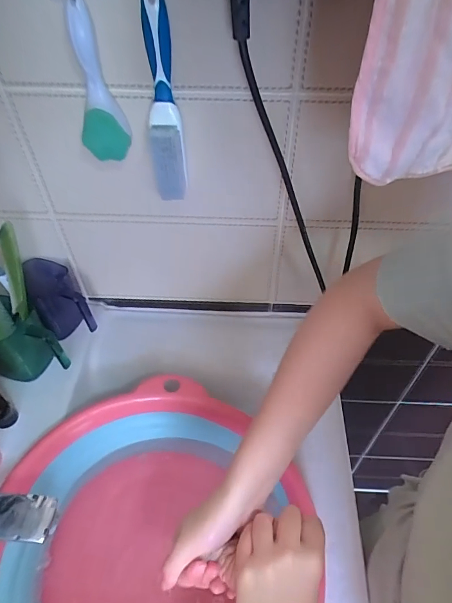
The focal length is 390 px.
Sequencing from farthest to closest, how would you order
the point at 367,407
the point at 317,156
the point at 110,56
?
the point at 367,407 → the point at 317,156 → the point at 110,56

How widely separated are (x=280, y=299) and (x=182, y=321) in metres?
0.16

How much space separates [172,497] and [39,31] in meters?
0.56

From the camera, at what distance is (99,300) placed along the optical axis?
64.8cm

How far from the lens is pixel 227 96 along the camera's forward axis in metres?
0.42

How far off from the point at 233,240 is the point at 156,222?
106 millimetres

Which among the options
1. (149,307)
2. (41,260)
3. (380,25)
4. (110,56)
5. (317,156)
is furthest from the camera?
(149,307)

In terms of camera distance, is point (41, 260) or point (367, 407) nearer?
point (41, 260)

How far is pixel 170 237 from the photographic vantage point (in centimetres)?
55.2

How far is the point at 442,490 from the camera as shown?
248 millimetres

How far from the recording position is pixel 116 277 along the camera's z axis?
24.04 inches

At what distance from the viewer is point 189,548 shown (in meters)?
0.32

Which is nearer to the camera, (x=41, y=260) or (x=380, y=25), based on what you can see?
(x=380, y=25)

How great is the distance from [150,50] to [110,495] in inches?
20.57

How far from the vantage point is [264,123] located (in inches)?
15.96

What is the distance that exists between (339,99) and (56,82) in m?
0.29

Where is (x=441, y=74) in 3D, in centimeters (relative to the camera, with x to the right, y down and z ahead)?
(12.0, -12.5, 22.6)

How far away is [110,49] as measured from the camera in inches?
15.63

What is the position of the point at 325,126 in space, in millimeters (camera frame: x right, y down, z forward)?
(107, -187, 437)

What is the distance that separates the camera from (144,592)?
47.0cm

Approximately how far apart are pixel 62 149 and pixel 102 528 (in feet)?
1.56

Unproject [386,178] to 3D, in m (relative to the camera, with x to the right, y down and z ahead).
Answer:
(0.114, -0.087, 0.285)

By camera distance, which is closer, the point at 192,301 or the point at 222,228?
the point at 222,228
